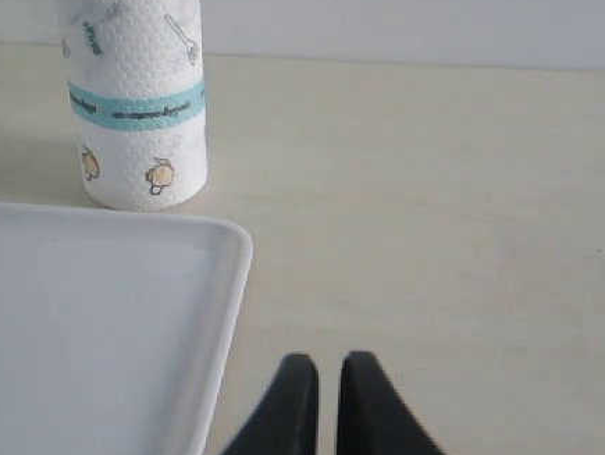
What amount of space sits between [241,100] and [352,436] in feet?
1.708

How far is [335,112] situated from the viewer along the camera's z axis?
0.578 metres

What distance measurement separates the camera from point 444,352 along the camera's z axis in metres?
0.355

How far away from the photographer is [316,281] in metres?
0.400

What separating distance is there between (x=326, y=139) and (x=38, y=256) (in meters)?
0.231

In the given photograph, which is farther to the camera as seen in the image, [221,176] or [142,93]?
[221,176]

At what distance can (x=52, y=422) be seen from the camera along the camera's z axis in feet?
1.045

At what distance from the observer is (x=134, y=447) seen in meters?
0.308

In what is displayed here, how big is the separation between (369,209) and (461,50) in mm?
266

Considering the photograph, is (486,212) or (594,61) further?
(594,61)

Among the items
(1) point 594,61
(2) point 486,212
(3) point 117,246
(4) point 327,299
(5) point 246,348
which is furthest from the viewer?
(1) point 594,61

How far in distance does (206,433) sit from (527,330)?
0.178 m

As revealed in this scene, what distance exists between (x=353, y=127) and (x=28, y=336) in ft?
0.987

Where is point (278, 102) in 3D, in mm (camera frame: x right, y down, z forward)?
(-20, -108, 590)

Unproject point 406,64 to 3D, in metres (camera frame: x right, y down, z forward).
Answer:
(0.102, -0.159, 0.662)

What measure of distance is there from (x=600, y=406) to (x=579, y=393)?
0.011 m

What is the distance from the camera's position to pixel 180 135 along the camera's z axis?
433 mm

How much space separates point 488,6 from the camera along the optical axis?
619 mm

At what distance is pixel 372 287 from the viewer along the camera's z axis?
396mm

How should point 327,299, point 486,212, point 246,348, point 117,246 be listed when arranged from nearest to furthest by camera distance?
point 246,348 < point 327,299 < point 117,246 < point 486,212

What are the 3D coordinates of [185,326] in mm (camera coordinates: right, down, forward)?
(-62, 52, 368)

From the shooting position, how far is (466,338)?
36.3 cm

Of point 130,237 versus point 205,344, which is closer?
point 205,344
